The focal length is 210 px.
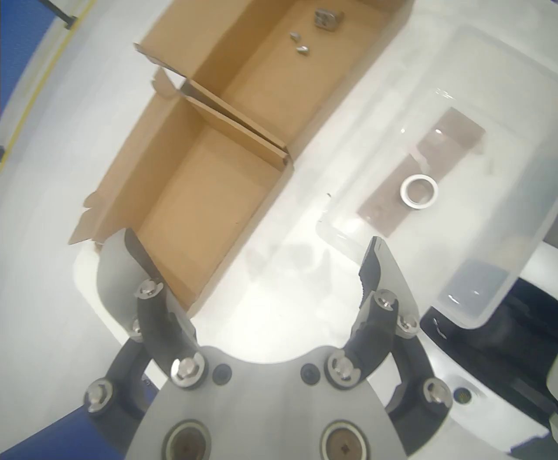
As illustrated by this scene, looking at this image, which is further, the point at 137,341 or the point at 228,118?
the point at 228,118

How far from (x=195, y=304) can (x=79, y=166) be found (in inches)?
72.14

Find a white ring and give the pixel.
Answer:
(419, 191)

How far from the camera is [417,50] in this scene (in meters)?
0.31

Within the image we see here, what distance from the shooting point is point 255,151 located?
351mm

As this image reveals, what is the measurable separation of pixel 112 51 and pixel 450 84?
7.500 feet

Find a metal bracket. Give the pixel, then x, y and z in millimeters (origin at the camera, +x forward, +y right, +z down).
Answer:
(329,19), at (334, 103, -362)

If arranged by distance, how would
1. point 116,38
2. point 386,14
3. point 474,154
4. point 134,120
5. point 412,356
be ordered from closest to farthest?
point 412,356 < point 474,154 < point 386,14 < point 134,120 < point 116,38

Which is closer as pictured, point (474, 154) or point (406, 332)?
point (406, 332)

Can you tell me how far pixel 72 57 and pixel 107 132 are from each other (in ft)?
3.49

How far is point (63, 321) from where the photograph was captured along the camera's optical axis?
144.8 cm

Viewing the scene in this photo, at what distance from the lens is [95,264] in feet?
1.49

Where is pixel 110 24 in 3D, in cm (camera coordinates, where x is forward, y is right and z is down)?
(156.0, -133.6, -173.1)

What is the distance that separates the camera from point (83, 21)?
5.546 feet

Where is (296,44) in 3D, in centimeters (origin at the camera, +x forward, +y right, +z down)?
(36.4, 4.8, -33.9)

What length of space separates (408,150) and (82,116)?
2.22 meters

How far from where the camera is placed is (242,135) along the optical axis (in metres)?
0.32

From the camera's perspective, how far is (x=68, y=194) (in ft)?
4.91

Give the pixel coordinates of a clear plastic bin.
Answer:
[488, 278]

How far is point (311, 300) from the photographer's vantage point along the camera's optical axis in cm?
32.9
